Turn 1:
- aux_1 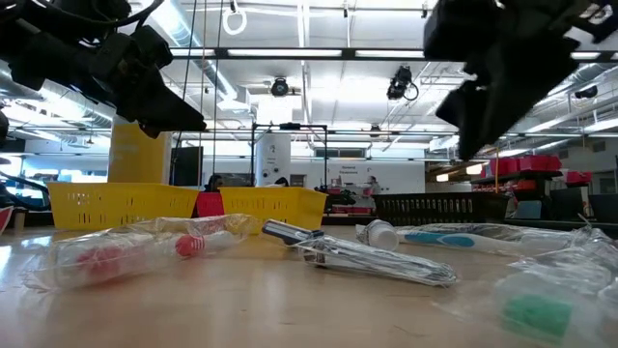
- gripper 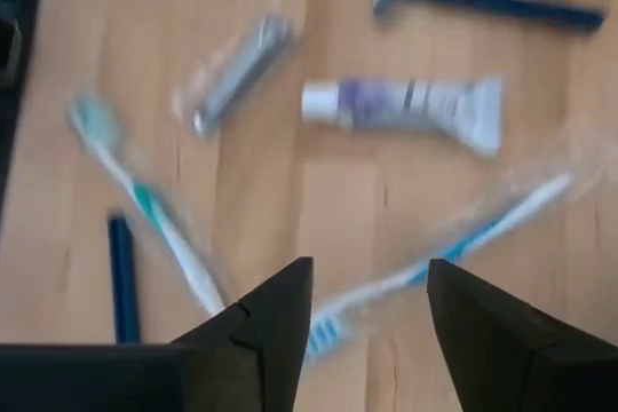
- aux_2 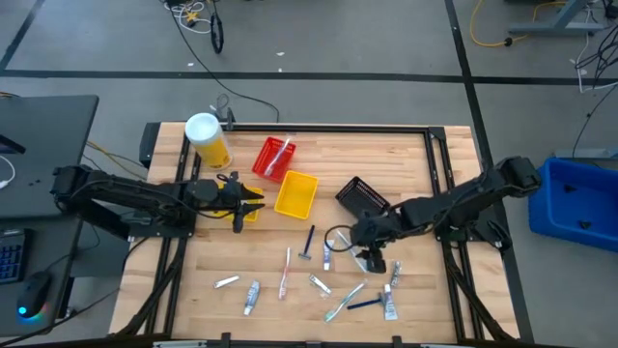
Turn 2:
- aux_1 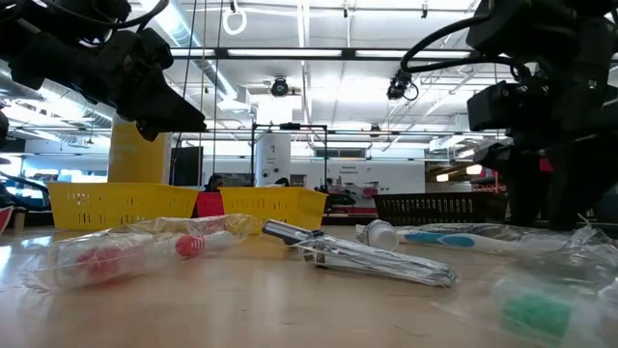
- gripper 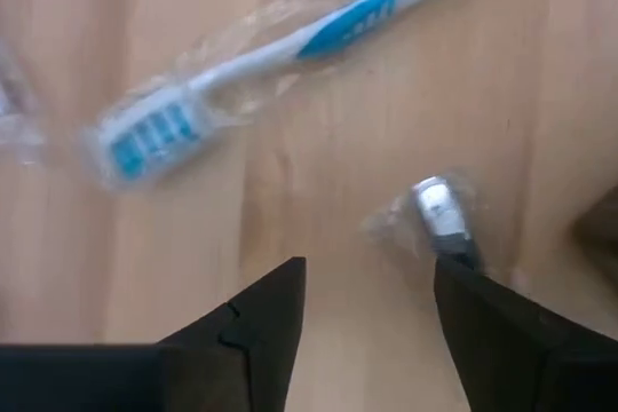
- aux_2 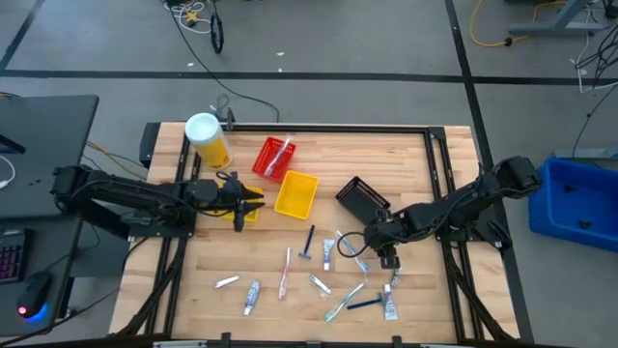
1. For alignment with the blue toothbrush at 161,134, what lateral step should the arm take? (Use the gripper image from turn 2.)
Estimate: 6.4 cm to the left.
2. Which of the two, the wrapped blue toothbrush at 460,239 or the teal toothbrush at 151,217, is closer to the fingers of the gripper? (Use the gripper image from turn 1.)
That would be the wrapped blue toothbrush.
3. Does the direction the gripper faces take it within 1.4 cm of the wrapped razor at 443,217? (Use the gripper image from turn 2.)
No
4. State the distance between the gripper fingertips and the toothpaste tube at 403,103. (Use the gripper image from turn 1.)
9.9 cm, roughly.
